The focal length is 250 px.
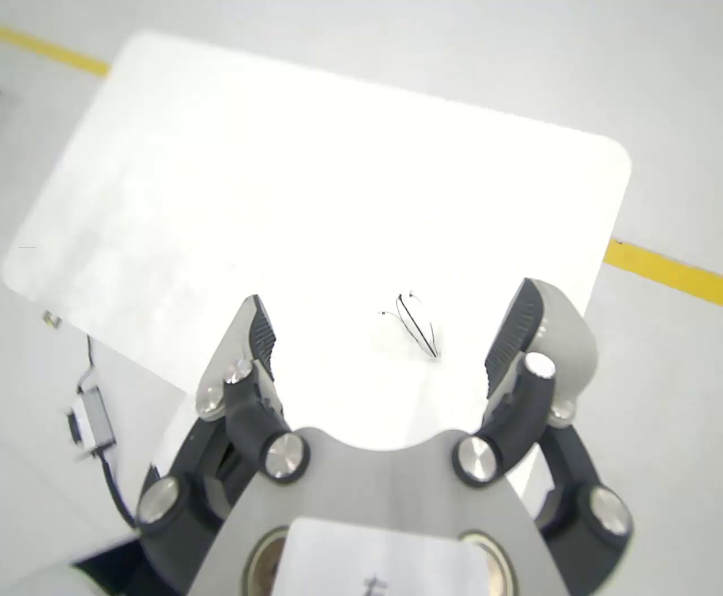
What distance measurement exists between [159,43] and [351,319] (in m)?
0.727

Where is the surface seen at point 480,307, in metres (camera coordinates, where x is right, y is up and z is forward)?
(0.137, -0.041, 0.354)

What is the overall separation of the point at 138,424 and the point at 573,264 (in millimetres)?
740

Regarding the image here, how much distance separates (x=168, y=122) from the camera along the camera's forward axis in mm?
496

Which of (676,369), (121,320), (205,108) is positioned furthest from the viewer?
(205,108)

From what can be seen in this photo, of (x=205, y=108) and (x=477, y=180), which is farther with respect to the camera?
(x=205, y=108)

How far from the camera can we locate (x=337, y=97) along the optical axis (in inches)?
17.60

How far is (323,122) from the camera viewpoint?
443 mm

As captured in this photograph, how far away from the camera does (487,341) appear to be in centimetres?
34.5

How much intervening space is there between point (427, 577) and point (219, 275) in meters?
0.483

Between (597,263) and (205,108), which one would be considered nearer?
(597,263)

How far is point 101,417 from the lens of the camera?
45.1 cm

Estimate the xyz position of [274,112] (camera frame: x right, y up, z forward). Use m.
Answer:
(-0.201, 0.308, 0.464)

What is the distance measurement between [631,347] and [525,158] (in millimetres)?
294

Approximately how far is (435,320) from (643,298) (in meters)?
0.268

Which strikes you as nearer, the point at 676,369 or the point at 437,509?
the point at 437,509

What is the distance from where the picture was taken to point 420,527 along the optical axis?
0.049 metres

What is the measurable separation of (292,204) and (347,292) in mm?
182

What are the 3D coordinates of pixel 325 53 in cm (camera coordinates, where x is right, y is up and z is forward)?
(-10.8, 41.9, 46.8)

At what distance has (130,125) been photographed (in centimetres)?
51.0

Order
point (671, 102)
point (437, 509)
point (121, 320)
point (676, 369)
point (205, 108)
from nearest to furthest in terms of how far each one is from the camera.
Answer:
point (437, 509) → point (676, 369) → point (671, 102) → point (121, 320) → point (205, 108)

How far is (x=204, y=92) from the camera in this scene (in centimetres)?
49.6

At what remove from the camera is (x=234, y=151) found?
0.463 m
